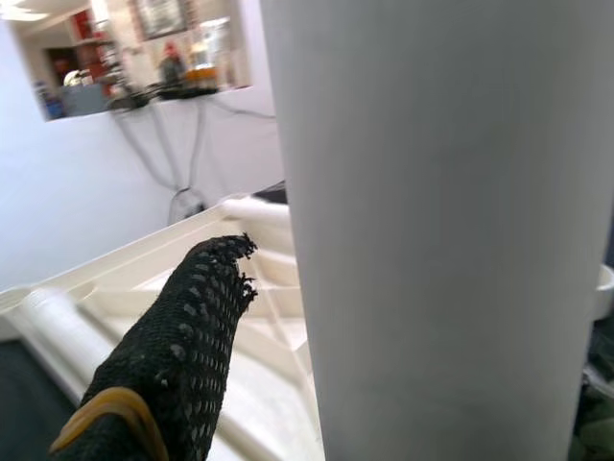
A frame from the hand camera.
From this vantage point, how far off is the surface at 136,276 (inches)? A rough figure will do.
The camera is 16 inches from the surface at 136,276.
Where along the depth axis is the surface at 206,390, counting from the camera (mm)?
66 millimeters, roughly.
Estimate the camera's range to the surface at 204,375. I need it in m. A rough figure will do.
Somewhere near 0.07 meters.
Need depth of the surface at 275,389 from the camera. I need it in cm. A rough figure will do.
Approximately 25 centimeters.
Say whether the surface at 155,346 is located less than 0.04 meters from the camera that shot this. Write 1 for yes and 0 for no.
0
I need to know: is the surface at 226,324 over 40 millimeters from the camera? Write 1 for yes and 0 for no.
1
